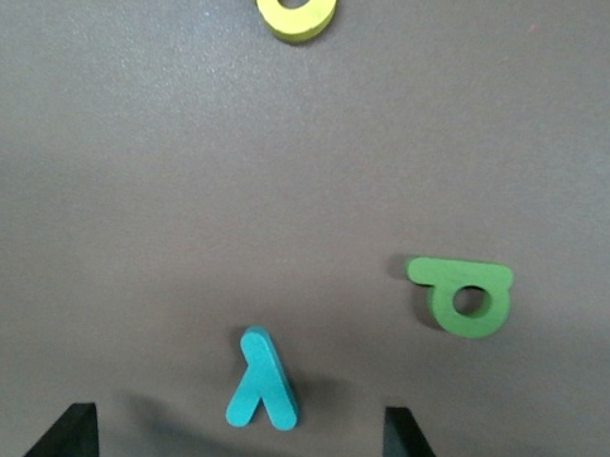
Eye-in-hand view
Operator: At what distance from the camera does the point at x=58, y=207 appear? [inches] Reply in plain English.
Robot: Its depth is about 6.4 inches.
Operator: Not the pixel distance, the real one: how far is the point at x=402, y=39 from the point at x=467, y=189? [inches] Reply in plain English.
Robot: 2.0 inches or so.
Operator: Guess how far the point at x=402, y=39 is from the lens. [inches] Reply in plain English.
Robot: I'd estimate 6.2 inches.
